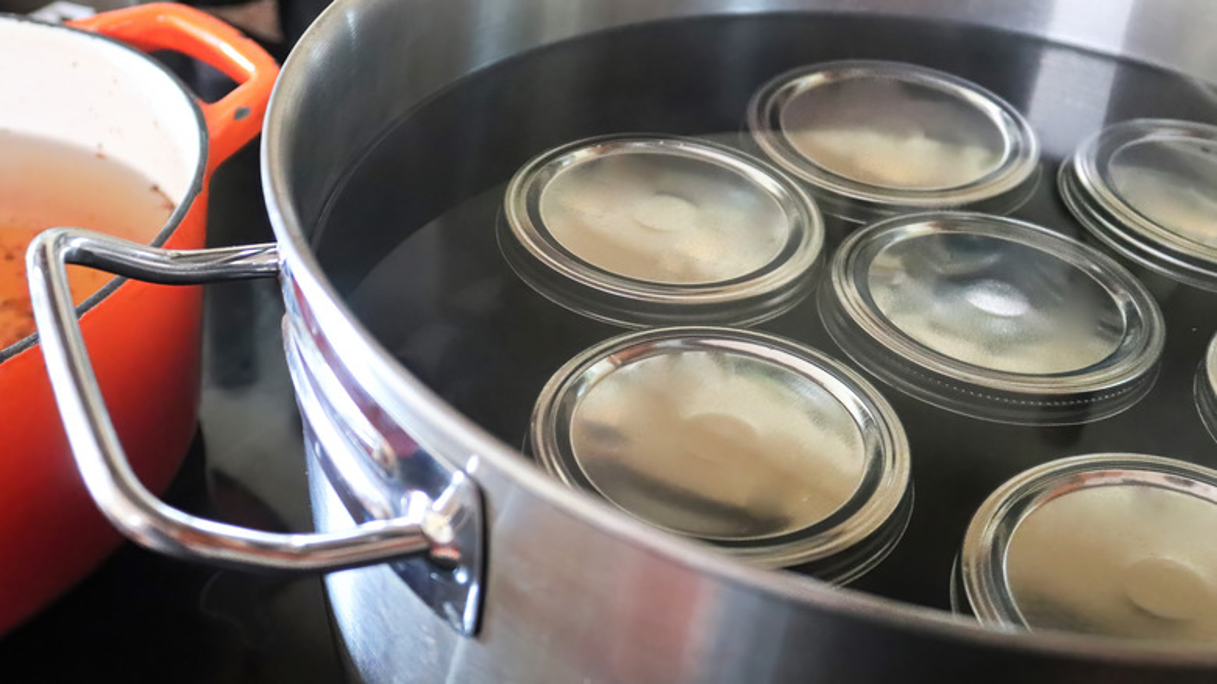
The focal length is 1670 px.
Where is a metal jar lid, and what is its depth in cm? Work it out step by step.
Position in the image: (732, 444)
Endpoints: (545, 391), (910, 500)
Span in pixels = √((910 - 545)² + (500 - 391)²) = 381 px
Real span ≈ 8.4 cm
Distance = focal length · real span / span in pixels = 1670 · 8.4 / 381 = 36.8 cm
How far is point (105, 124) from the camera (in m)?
0.48
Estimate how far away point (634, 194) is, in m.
0.43
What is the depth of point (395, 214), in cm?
41.7
